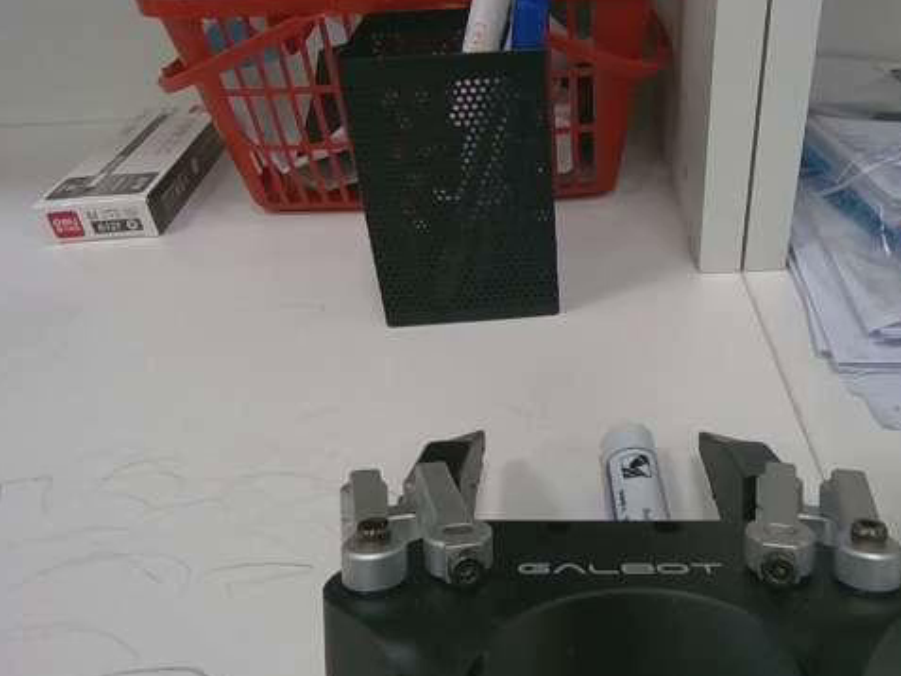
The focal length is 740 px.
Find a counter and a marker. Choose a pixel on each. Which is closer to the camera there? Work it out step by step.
Counter: pixel (208, 376), depth ≈ 28.5 cm
Marker: pixel (631, 480), depth ≈ 21.1 cm
Comparison: 21.1 < 28.5
Answer: marker
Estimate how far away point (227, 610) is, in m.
0.200
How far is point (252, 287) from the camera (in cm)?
33.6
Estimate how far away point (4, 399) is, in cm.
27.8
